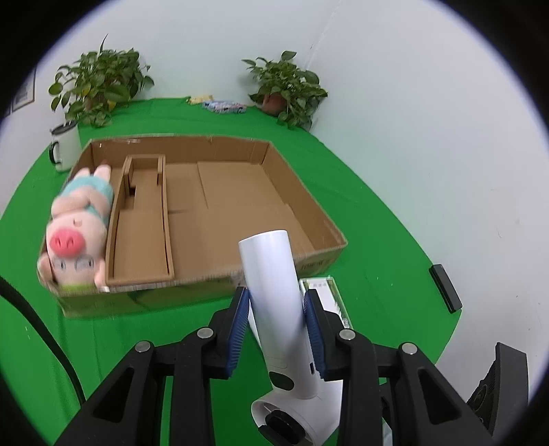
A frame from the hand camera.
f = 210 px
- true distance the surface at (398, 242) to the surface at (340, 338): 59cm
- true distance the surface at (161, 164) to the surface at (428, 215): 76cm
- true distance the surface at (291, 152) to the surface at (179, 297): 65cm
